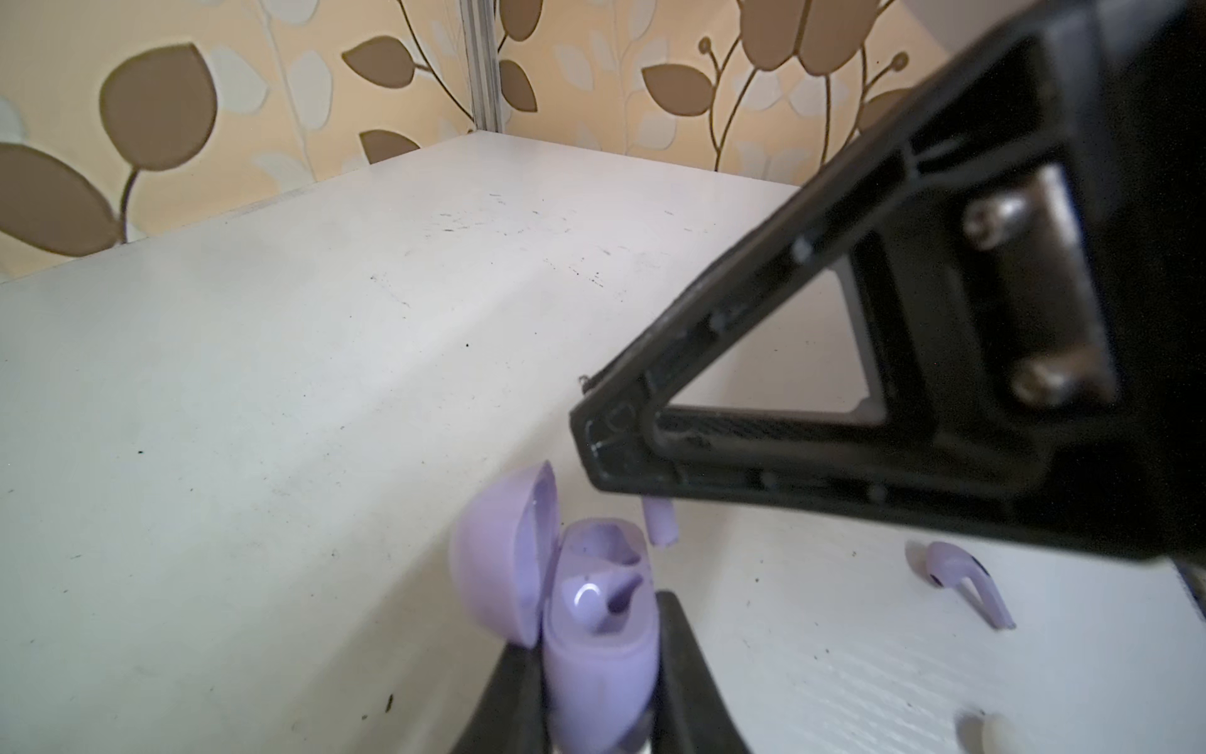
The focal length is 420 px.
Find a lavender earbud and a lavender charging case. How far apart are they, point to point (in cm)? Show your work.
Lavender earbud: pixel (952, 563), depth: about 16.4 cm
Lavender charging case: pixel (563, 590), depth: about 8.3 cm
Difference across the image: about 14.7 cm
Depth difference = 16.4 - 8.3 = 8.1 cm
Total distance = sqrt(difference across the image^2 + depth difference^2) = sqrt(14.7^2 + 8.1^2) = 16.8 cm
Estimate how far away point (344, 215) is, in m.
0.416
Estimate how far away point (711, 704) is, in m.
0.065
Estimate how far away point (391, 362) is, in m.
0.254
